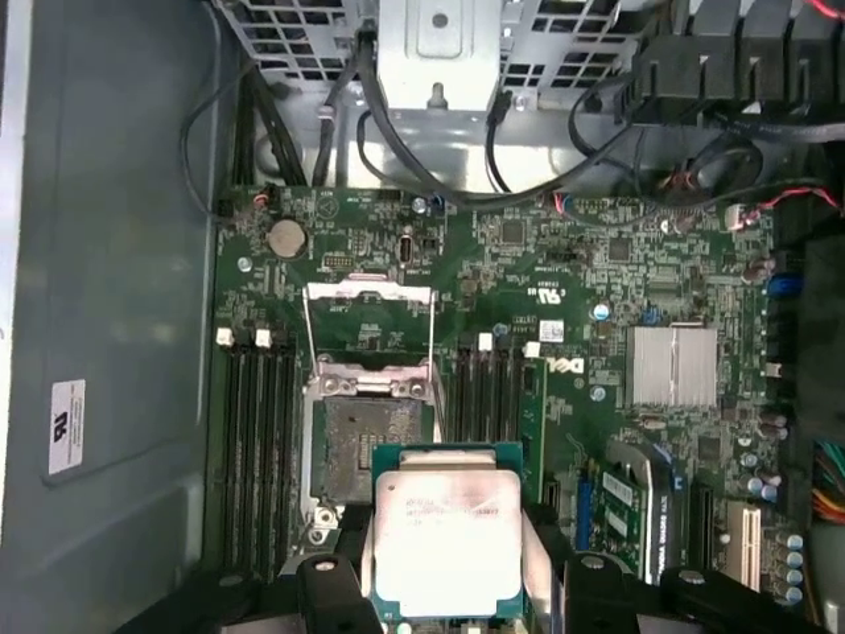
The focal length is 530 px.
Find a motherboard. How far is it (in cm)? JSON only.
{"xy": [590, 344], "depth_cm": 28.3}
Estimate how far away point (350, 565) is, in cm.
11.1
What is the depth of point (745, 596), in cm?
9.9
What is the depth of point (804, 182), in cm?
25.2
